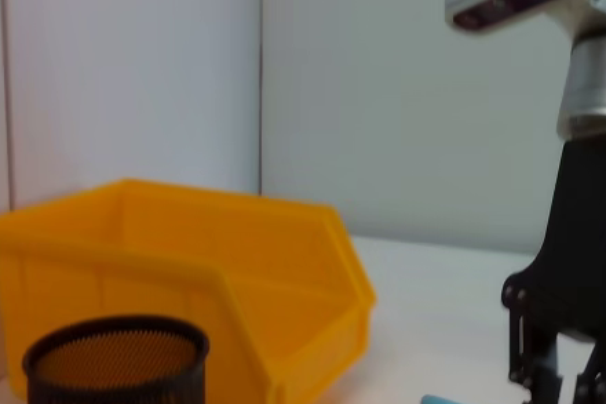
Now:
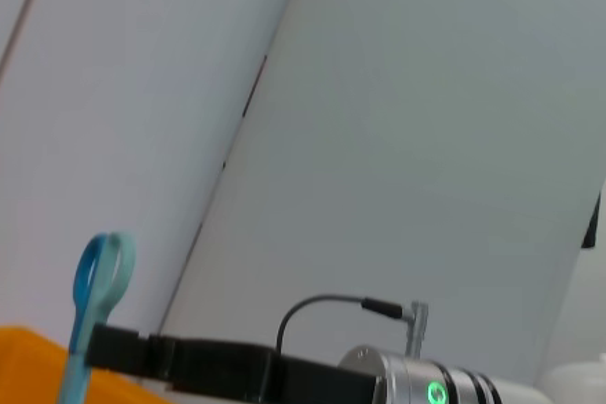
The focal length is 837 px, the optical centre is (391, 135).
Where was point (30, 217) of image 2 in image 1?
[94, 76]
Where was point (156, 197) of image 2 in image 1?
[206, 28]
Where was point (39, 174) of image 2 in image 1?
[83, 33]
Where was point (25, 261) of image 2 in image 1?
[107, 118]
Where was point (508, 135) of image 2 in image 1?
out of view
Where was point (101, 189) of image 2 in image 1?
[149, 33]
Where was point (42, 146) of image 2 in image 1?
[74, 6]
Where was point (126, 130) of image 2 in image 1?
out of view
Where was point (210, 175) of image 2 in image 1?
out of view
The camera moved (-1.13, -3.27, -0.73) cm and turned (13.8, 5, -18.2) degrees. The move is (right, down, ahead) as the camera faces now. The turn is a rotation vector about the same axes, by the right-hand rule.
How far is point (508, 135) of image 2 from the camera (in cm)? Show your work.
Same point in image 1: out of view, so can't triangulate
Estimated depth ≈ 88.1 cm
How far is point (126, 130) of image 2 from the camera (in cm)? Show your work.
Same point in image 1: out of view, so can't triangulate
Estimated depth ≈ 71.6 cm
